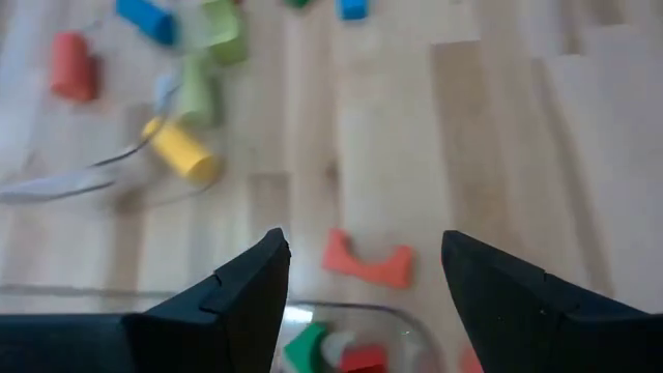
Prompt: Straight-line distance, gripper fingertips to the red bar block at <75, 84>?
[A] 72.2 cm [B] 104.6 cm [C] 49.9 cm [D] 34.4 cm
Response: [D]

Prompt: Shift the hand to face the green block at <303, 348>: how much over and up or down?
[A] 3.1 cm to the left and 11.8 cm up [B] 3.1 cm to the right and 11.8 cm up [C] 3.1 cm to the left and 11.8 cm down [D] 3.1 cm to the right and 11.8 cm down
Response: [C]

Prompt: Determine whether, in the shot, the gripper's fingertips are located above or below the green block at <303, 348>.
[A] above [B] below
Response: [A]

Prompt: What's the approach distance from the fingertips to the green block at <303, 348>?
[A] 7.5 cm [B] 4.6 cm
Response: [A]

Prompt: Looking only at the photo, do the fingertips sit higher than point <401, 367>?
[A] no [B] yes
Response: [B]

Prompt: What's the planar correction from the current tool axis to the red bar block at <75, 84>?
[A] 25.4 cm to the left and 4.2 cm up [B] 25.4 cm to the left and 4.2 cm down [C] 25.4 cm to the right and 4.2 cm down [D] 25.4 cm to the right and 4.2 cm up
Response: [A]

